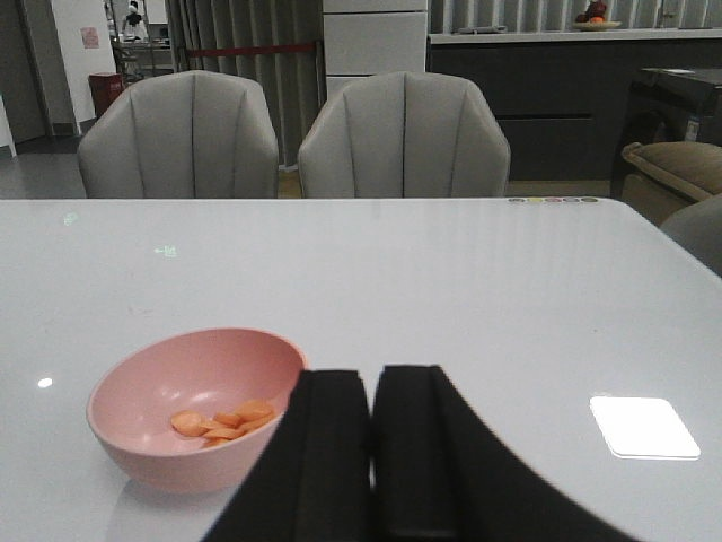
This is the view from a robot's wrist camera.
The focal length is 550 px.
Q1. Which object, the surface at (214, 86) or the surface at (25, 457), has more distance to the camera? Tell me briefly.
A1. Looks like the surface at (214, 86).

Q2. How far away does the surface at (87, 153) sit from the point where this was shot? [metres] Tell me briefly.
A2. Estimated at 1.25 m.

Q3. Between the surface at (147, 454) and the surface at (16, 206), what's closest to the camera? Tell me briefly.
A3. The surface at (147, 454) is nearer the lens.

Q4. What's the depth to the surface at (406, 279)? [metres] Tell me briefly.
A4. Estimated at 0.62 m.

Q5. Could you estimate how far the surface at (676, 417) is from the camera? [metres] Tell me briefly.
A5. 0.40 m or so.

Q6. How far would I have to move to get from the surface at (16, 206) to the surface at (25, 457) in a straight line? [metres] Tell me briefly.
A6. approx 0.68 m

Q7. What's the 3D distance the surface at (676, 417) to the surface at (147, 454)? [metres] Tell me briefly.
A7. Approximately 0.35 m.

